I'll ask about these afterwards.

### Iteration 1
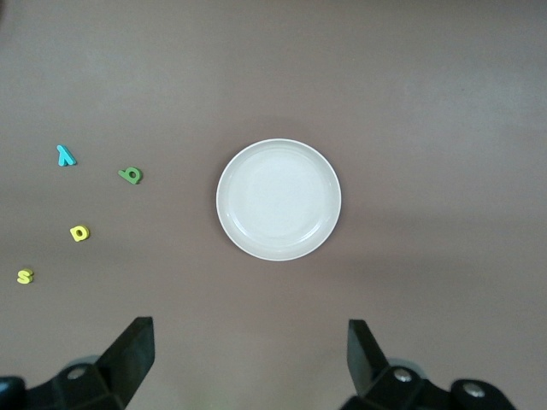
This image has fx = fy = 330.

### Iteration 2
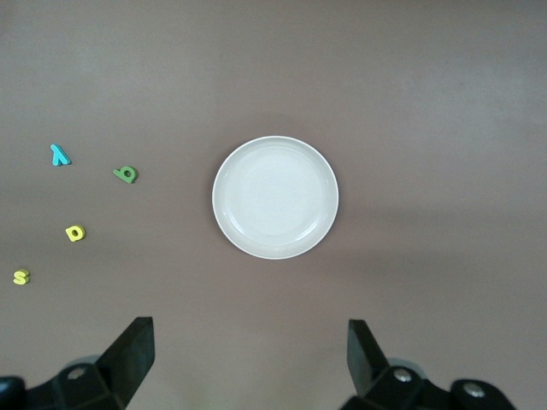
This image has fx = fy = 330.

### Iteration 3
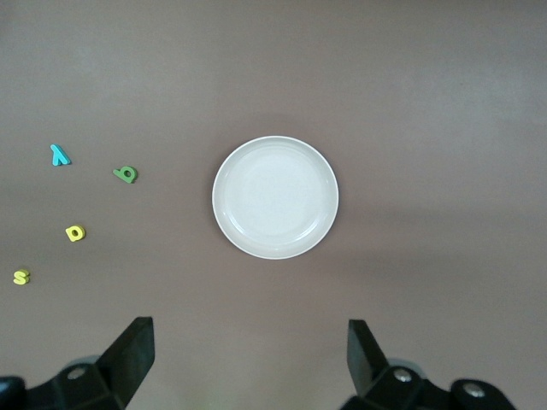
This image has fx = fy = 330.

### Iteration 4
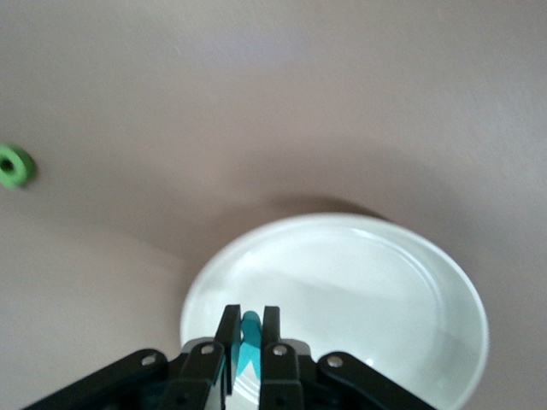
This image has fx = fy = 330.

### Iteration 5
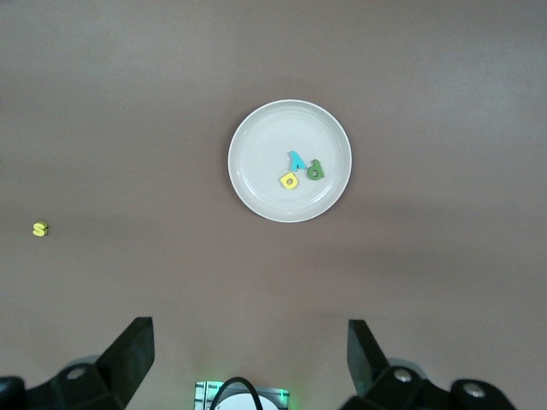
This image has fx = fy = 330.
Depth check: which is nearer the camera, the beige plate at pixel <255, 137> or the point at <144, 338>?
point at <144, 338>
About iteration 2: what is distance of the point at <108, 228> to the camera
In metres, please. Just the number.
0.552
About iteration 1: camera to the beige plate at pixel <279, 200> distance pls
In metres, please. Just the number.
0.544
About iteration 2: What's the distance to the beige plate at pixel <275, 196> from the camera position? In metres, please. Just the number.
0.538
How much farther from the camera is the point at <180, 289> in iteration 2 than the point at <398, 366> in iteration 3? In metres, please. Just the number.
0.467
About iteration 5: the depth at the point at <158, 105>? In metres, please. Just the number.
0.531
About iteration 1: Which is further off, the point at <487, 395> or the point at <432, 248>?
point at <432, 248>
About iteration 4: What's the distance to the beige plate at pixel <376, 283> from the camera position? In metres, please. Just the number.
0.218
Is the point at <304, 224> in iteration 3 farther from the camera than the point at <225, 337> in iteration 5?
no
